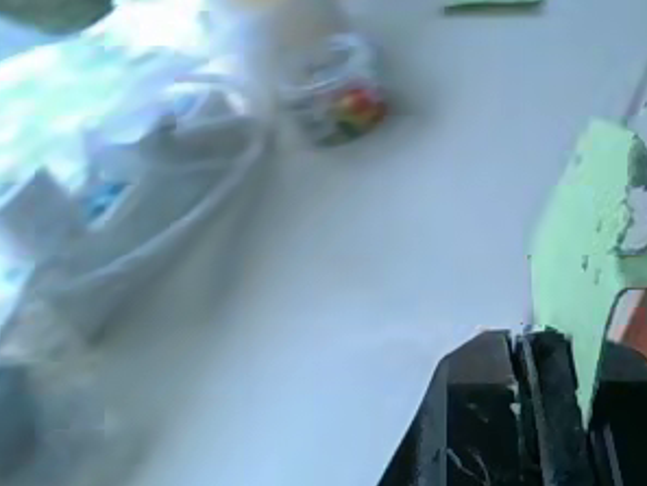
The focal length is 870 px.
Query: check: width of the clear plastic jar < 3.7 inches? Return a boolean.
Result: True
